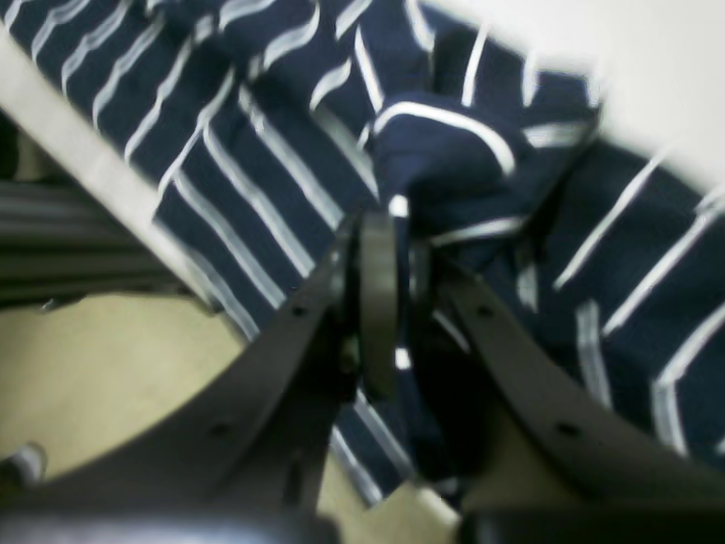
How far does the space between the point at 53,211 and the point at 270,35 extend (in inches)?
9.24

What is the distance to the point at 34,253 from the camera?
1.116 ft

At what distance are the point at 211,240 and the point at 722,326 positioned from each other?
0.242m

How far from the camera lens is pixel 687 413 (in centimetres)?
16.7

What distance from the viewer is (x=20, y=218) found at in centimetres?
32.6

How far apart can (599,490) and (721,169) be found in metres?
0.201

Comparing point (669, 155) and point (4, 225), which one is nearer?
point (669, 155)

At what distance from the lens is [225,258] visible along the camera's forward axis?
246 millimetres

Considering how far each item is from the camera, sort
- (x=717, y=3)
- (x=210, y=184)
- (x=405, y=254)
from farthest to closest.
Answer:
(x=210, y=184)
(x=717, y=3)
(x=405, y=254)

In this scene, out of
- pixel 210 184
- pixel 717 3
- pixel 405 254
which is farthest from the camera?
pixel 210 184

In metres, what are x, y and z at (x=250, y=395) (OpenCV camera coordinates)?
(-0.015, 0.017, 0.064)

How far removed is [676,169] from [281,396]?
204mm

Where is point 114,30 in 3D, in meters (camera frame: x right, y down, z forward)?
(-0.143, -0.140, 0.267)

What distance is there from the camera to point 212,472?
51mm

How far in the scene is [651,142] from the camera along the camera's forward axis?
0.192 meters

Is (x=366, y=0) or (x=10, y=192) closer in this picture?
(x=366, y=0)

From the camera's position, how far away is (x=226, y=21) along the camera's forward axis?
0.220 m

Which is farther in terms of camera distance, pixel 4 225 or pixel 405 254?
pixel 4 225

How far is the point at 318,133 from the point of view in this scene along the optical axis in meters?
0.219

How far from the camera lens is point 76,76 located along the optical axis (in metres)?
0.277

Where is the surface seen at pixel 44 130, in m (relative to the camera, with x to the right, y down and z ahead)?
(-0.199, -0.089, 0.293)

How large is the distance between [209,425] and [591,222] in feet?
0.568
